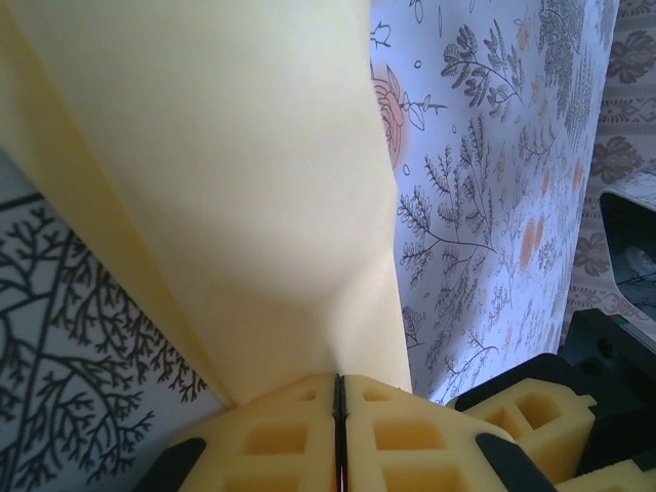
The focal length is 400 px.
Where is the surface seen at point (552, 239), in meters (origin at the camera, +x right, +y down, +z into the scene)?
(0.210, -0.007, 0.375)

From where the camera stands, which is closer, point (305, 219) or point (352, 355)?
point (305, 219)

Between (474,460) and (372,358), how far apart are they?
0.055 m

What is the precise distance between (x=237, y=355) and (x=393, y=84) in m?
0.078

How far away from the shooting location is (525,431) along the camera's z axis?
0.380ft

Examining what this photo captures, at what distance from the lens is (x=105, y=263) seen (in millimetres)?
54

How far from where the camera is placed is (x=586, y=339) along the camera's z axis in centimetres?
13.8

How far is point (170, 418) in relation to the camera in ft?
0.218

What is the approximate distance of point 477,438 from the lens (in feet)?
0.203

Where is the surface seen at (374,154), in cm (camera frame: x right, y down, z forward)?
(1.1, -2.3, 9.8)

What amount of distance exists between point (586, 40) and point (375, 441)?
16.20 inches

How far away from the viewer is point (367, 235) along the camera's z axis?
0.100m

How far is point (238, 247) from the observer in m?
0.068

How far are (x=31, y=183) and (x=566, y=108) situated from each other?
37.1 cm

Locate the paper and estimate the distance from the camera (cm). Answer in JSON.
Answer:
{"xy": [236, 186], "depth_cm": 6.5}

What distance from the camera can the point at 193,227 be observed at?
0.061 meters

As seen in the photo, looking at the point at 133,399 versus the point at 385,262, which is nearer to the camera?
the point at 133,399

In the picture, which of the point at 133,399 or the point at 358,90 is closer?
the point at 133,399
